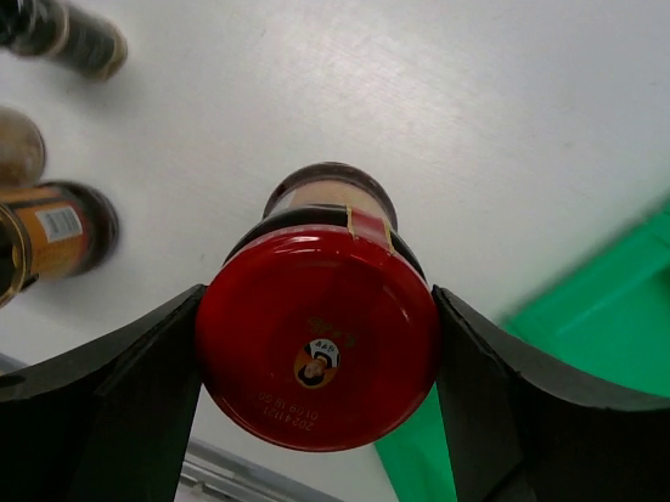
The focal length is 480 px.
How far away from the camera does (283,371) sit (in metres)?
0.126

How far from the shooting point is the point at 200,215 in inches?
13.29

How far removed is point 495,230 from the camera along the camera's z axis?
1.093ft

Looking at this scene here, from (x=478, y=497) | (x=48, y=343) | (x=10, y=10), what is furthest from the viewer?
(x=48, y=343)

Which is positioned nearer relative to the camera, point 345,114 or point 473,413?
point 473,413

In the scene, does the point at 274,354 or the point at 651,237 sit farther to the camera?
the point at 651,237

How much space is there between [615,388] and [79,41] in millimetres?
305

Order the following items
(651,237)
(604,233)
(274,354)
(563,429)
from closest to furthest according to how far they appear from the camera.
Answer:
(563,429) < (274,354) < (651,237) < (604,233)

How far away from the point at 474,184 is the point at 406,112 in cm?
6.8

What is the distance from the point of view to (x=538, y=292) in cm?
34.0

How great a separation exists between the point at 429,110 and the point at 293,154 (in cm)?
9.7

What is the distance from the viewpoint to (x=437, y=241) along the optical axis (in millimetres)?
336

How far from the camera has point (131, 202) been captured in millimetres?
337

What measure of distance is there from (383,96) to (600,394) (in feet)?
0.917

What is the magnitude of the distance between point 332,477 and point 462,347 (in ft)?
1.000

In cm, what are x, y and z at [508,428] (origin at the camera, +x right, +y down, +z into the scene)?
(3.0, 3.0, 8.1)

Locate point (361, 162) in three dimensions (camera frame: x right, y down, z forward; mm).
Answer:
(18, -61, 327)

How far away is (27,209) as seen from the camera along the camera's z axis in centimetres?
25.5

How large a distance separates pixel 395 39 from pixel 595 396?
0.293m

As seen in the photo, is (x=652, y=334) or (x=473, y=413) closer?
(x=473, y=413)

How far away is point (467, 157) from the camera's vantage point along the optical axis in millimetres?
325

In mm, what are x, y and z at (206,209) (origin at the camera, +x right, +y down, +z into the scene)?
(-91, -29, 337)

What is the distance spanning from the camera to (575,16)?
0.305m
